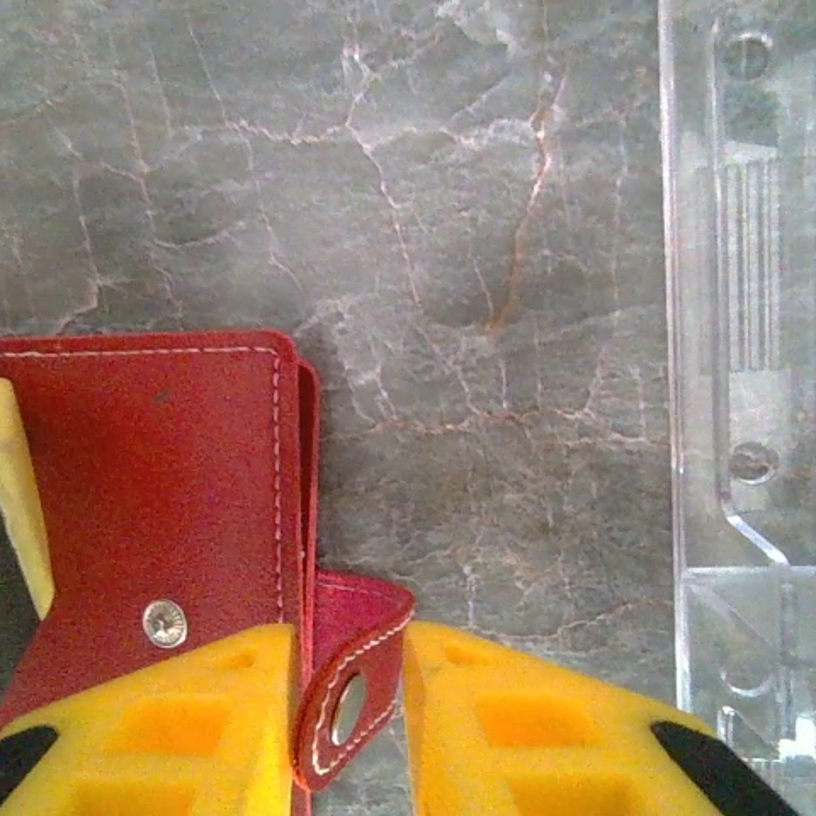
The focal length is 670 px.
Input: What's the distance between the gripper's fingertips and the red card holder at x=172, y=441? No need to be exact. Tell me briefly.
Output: Around 2 inches, I'd say.
